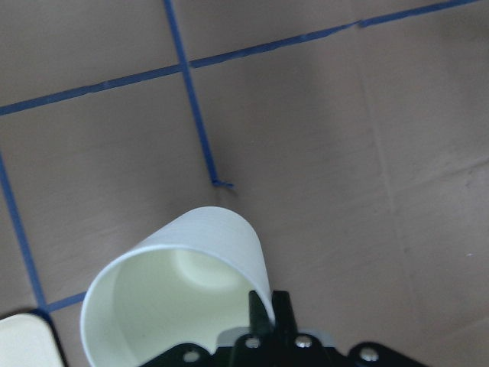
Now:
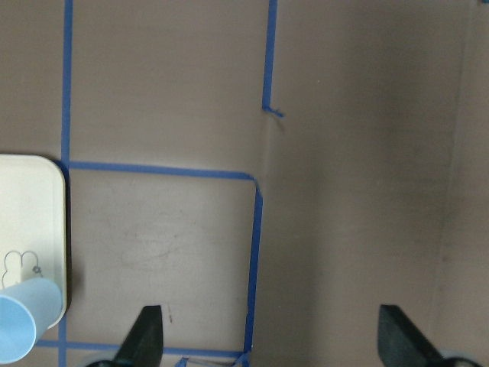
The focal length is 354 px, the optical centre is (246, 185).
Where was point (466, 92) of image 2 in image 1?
[374, 136]
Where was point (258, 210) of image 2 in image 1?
hidden
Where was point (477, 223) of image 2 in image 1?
[427, 234]
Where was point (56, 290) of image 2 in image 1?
out of view
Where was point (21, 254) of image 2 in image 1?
out of view
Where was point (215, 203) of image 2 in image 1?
hidden
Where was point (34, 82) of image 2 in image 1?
out of view
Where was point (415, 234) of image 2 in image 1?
[384, 265]
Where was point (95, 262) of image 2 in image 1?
out of view
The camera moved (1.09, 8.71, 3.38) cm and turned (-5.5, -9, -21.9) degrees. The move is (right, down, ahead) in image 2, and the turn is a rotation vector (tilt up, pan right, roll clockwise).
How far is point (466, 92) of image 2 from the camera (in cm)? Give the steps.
Match in image 1: (374, 136)
Lens distortion: small
Corrected for the turn = (374, 136) rotated by (5.5, 9, 21.9) degrees = (459, 164)
Parallax in y = 164 - 92 = 72 px
Pixels from centre = 164 - 185 = -21 px
Depth = (focal length · move down - pixels from centre · move ahead) / parallax = (354 · 8.71 - (-21) · 3.38) / 72 = (3083.34 - (-70.98)) / 72 = 3154.32 / 72 = 43.8 cm
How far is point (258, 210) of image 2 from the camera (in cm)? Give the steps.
Match in image 1: hidden, so can't triangulate
Depth by eye ≈ 45.6 cm
